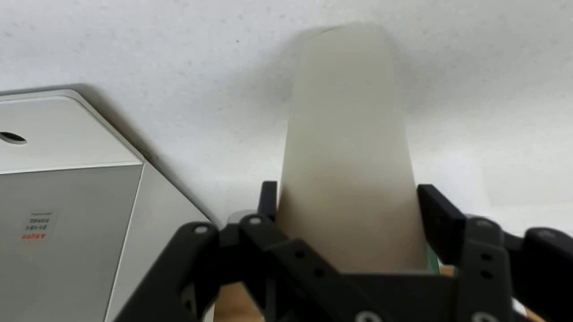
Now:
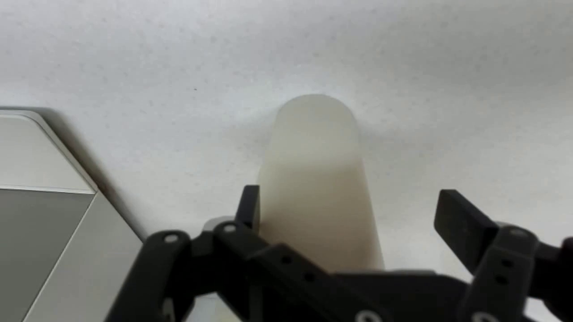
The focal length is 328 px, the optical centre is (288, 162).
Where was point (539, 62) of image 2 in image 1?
out of view
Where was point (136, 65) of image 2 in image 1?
[171, 22]
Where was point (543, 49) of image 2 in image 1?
out of view
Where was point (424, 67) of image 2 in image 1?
out of view
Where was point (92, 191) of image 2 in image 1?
[140, 161]
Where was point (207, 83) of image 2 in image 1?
[250, 32]
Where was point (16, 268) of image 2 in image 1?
[90, 244]
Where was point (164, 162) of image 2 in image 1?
[207, 123]
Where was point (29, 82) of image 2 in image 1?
[59, 59]
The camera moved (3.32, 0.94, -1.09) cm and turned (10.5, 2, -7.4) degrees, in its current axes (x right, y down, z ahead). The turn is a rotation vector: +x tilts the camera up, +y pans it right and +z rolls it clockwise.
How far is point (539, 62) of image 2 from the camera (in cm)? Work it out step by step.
In image 1: out of view, so can't triangulate
Depth ≈ 19.5 cm
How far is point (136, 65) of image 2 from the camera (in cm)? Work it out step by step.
In image 1: (171, 22)
Lens distortion: small
Corrected for the turn = (171, 22) rotated by (-10.5, -2, 7.4) degrees = (180, 74)
Disparity in x = 180 - 136 = 44 px
Pixels from centre = 180 - 288 = -108 px
Depth = (focal length × move right - pixels from centre × move ahead) / disparity = (328 × 3.32 - (-108) × (-1.09)) / 44 = (1088.96 - 117.72) / 44 = 971.24 / 44 = 22.1 cm
